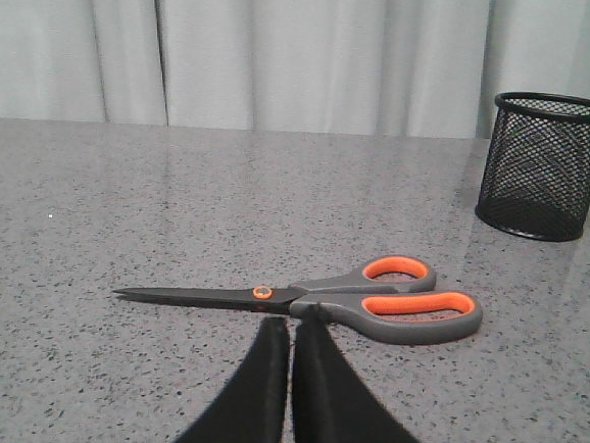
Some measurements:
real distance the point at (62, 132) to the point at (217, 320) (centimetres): 40
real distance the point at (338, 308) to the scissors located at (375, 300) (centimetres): 2
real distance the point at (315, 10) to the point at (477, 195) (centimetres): 29
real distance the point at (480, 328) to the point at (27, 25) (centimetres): 56
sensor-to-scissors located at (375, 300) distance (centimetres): 28
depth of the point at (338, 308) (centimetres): 27
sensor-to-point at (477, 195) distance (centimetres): 46
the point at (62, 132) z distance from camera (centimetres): 57
